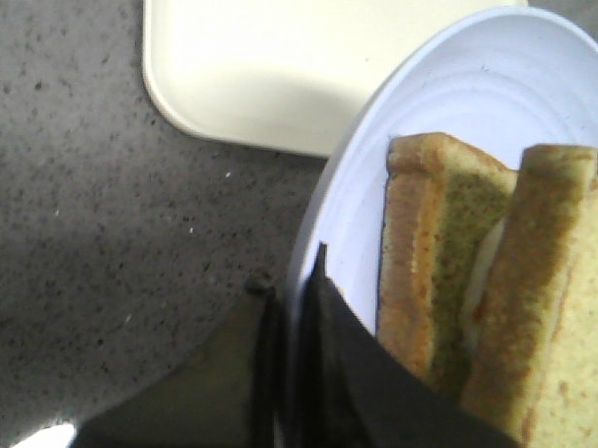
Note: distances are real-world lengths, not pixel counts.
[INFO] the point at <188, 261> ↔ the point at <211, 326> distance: 33 mm
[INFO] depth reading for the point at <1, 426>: 185 mm
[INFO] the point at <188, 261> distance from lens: 236 mm
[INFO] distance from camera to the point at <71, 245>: 210 mm
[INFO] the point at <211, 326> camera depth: 236 mm
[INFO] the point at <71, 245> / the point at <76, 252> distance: 4 mm
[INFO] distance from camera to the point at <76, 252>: 210 mm
